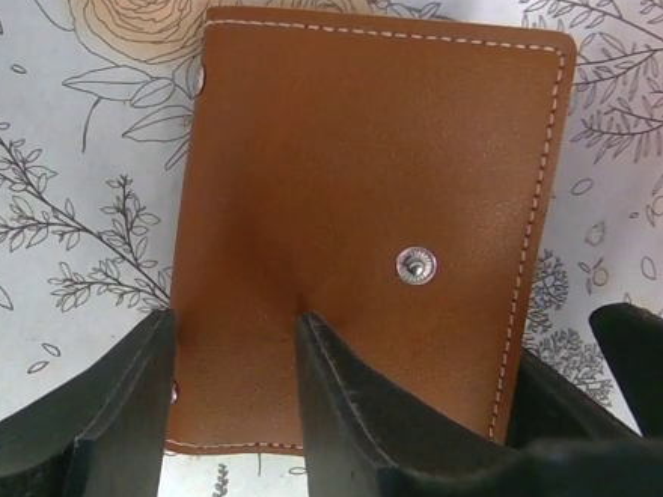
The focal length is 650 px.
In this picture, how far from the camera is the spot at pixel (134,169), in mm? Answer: roughly 148 mm
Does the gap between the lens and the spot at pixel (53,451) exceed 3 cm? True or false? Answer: true
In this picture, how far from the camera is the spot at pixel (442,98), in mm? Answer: roughly 139 mm
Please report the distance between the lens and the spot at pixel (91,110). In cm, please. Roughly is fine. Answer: roughly 14 cm
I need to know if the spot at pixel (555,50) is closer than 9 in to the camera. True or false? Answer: true
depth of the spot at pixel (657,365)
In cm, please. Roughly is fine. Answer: roughly 19 cm
